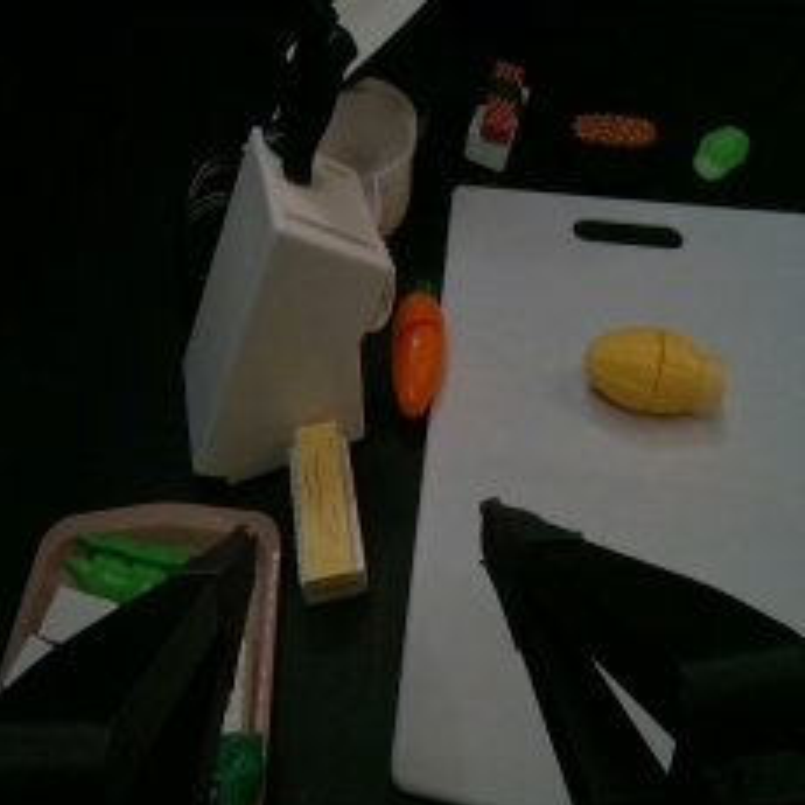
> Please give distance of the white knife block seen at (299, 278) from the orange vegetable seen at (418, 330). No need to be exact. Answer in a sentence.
The distance of the white knife block seen at (299, 278) from the orange vegetable seen at (418, 330) is about 11 centimetres.
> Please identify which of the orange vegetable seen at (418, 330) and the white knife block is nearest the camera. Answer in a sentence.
Comparing the orange vegetable seen at (418, 330) and the white knife block, the smaller distance from the camera belongs to the white knife block.
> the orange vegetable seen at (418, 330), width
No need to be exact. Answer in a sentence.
The orange vegetable seen at (418, 330) has a width of 3 centimetres.
